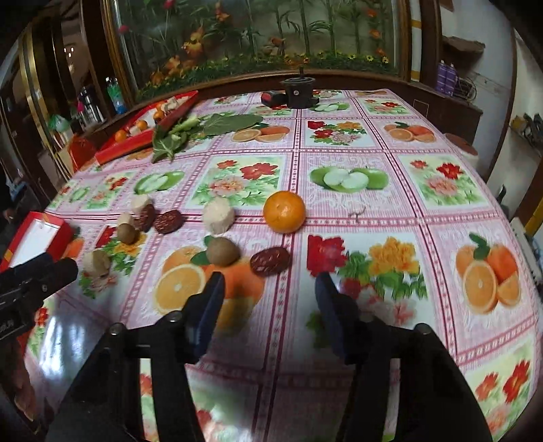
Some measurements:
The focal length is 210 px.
The depth of pixel 203,171 is 0.243 m.
Along the camera's viewing axis, pixel 396,301 is 0.113 m out.
Comparing how far pixel 295,275 and pixel 402,131 are from the camera, the nearer is pixel 295,275.
